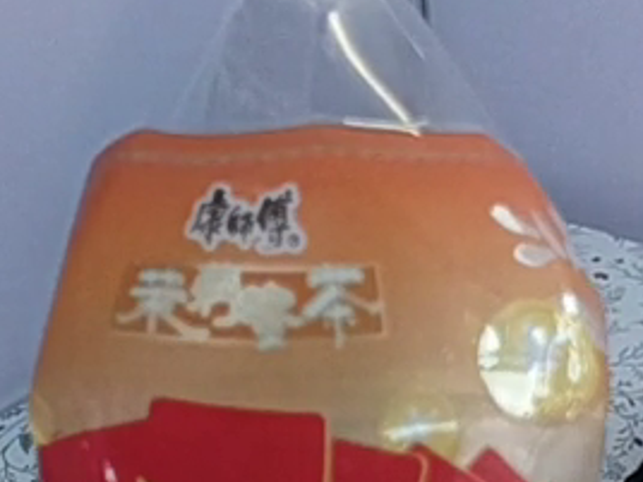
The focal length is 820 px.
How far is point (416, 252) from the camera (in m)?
0.068
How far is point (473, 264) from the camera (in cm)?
6.8
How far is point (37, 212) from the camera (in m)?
0.722
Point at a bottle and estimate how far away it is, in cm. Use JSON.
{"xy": [322, 382], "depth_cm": 6.4}
